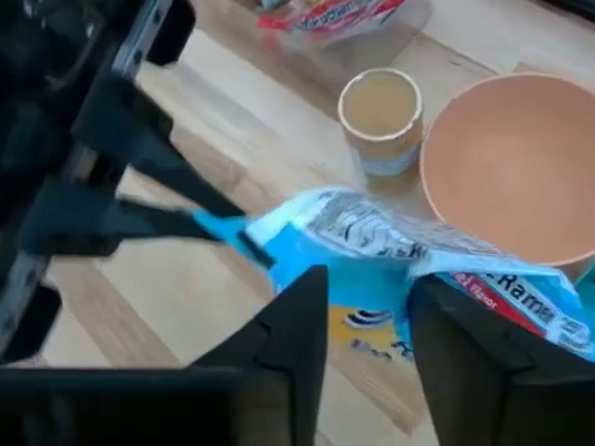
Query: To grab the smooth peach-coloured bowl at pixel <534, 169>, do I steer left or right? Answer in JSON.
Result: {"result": "right"}
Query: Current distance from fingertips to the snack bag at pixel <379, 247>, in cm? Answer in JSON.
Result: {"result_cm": 1.0}
